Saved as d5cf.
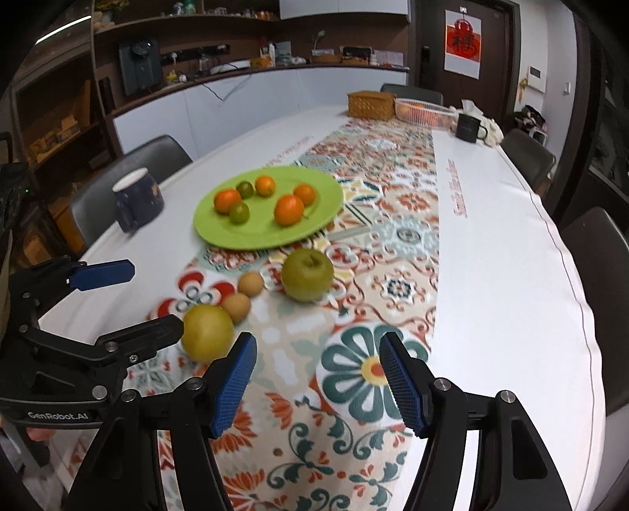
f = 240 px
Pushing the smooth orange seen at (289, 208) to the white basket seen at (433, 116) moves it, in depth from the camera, farther
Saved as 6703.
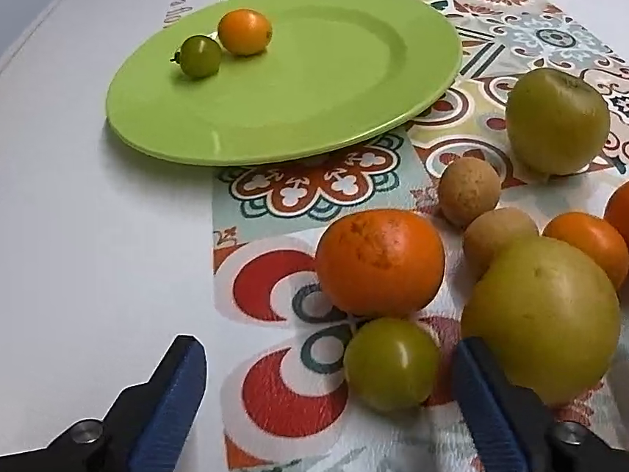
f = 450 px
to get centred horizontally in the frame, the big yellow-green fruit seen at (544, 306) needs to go left.
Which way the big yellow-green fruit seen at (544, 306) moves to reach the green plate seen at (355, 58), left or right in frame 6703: left.
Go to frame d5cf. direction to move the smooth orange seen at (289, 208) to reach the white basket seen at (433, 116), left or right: right
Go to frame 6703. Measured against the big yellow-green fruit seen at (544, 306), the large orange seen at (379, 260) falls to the left in the image.
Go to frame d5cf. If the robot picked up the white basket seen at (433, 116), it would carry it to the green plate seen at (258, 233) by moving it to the left in the frame.
